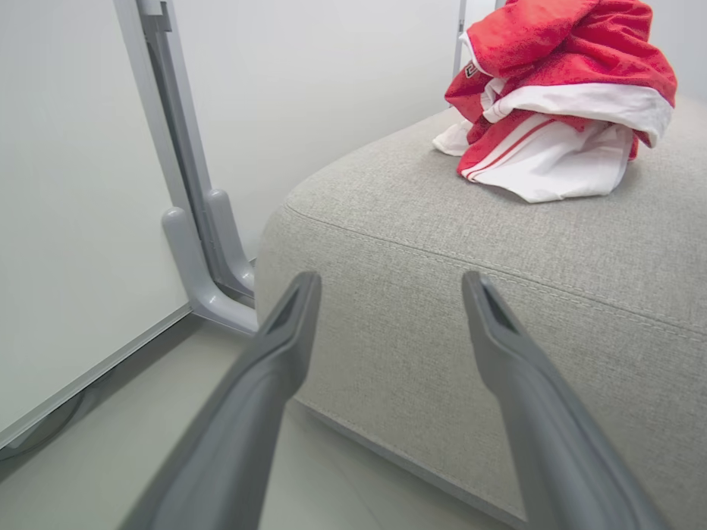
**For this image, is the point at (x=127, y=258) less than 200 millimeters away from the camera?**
No.

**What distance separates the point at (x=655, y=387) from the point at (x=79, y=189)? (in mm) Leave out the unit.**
597

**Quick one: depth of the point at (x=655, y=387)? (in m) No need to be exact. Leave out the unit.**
0.20

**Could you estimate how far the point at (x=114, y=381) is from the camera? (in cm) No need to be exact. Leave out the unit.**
62

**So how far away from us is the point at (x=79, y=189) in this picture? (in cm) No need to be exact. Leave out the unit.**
47

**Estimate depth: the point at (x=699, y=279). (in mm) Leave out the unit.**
201

